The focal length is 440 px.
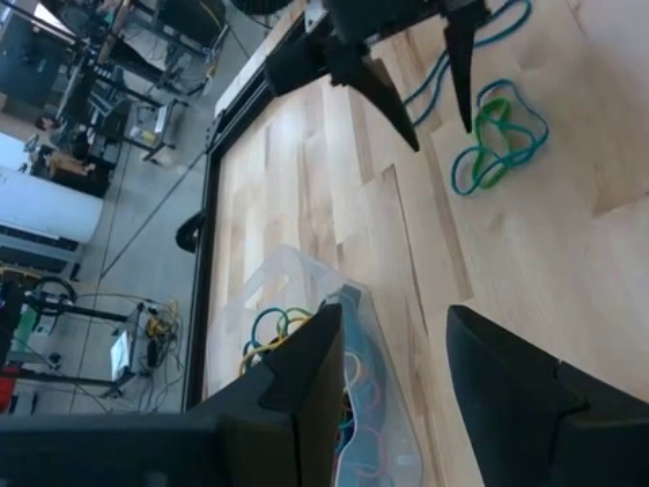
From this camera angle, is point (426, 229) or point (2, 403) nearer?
point (426, 229)

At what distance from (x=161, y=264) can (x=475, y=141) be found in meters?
3.54

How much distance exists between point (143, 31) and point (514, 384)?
15.512ft

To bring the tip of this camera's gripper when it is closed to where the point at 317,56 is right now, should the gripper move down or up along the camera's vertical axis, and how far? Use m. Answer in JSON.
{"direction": "up", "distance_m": 0.143}

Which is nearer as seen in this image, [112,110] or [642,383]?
[642,383]

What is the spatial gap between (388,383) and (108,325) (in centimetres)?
395.7

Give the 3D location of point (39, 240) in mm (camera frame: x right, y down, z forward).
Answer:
(-3213, -36, 5176)

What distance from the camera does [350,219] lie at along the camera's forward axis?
42.6cm

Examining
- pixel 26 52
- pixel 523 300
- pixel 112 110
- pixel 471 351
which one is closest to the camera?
pixel 471 351

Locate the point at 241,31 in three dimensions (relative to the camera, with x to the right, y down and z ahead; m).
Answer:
(-0.676, -1.740, 3.662)

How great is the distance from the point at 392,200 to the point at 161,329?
10.003 feet

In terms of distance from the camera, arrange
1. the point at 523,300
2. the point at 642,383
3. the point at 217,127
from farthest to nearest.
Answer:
the point at 217,127 → the point at 523,300 → the point at 642,383

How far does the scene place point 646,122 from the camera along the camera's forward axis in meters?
0.23

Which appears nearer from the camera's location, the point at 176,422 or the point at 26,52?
the point at 176,422

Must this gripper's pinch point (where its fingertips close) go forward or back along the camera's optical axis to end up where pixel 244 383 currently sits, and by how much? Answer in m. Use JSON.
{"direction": "back", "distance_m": 0.041}

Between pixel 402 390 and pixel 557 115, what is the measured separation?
8.60 inches

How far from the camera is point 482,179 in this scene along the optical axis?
1.029 feet

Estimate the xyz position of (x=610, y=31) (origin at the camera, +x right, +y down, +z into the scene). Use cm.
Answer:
(18.3, -13.6, 26.6)

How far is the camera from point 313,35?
0.958ft

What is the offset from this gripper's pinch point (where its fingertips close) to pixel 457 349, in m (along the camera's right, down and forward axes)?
(0.011, 0.003, -0.015)

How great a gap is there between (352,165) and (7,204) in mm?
5357

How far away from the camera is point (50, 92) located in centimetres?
373.5

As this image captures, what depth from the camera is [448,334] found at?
0.338 feet

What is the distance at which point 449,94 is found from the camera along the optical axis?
0.37 metres

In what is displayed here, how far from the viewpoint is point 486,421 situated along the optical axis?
7.9cm

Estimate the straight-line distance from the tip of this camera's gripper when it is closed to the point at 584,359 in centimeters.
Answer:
17.2

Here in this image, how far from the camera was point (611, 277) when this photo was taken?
0.733 feet
